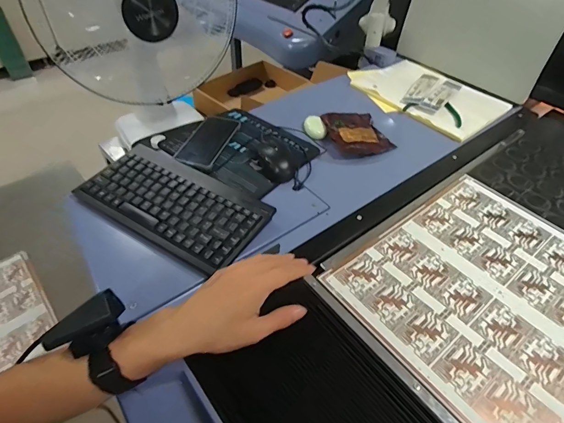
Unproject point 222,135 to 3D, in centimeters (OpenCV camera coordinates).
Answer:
(-11.7, -14.9, 69.9)

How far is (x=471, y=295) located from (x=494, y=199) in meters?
0.226

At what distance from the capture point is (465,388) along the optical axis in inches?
15.52

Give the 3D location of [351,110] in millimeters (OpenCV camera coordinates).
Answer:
(164, -238, 839)

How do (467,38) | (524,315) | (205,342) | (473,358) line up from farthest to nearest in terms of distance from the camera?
(467,38) > (524,315) > (473,358) > (205,342)

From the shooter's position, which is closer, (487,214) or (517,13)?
(487,214)

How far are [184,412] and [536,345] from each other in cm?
42.6

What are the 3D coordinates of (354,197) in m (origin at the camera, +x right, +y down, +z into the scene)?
(0.124, -0.023, 0.612)

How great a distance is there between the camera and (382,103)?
32.77 inches

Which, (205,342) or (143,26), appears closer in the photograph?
(205,342)

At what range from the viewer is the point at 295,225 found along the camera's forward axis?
558 millimetres

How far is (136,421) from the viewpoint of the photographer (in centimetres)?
37.3

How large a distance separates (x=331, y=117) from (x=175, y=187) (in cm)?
41.1

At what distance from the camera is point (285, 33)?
62.11 inches

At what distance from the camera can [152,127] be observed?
1.105 m

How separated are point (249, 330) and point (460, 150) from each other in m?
0.601

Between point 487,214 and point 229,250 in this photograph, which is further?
point 487,214

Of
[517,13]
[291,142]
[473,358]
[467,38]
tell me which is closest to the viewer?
[473,358]

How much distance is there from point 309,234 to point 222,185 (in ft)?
0.540

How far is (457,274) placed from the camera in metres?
0.507

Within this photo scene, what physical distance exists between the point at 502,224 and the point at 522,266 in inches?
3.24

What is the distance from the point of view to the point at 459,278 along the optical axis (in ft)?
1.649

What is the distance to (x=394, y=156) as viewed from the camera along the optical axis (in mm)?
715
